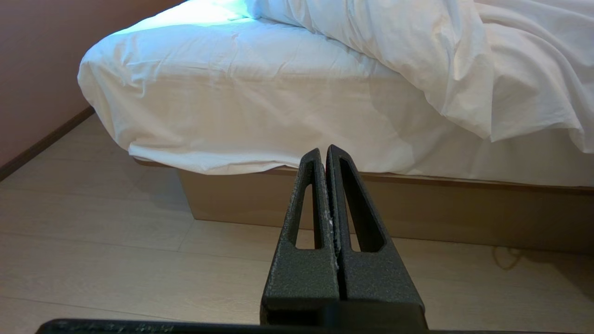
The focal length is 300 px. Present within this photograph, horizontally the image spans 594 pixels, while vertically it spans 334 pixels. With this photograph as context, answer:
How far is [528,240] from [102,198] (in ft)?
4.636

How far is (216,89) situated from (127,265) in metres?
0.608

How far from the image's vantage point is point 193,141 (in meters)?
0.745

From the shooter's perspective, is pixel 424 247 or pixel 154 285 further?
pixel 424 247

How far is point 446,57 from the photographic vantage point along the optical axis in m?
0.479

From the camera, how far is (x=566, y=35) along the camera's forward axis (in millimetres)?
480

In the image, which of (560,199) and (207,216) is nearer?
(560,199)

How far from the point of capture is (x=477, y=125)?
0.498 metres

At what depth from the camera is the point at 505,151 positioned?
1.998 ft

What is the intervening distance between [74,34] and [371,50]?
1.635 metres

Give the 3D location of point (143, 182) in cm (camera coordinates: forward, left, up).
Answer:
(117.0, 60.7, -4.4)

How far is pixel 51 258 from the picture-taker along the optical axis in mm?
914

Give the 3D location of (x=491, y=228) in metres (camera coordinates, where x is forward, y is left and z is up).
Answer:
(0.851, -0.546, -0.164)

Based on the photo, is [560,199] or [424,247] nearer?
[560,199]

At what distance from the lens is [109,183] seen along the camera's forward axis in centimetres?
117.2

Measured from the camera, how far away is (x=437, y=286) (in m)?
0.807

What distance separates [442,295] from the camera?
0.785 meters

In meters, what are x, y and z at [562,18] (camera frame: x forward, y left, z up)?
(0.484, -0.426, 0.246)

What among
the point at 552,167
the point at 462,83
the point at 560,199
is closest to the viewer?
the point at 462,83

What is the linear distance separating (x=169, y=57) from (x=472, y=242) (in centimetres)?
96.5

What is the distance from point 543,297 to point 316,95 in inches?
30.73

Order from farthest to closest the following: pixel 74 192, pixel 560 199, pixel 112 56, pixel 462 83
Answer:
pixel 74 192 > pixel 560 199 > pixel 112 56 > pixel 462 83

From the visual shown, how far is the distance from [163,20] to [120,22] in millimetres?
1283
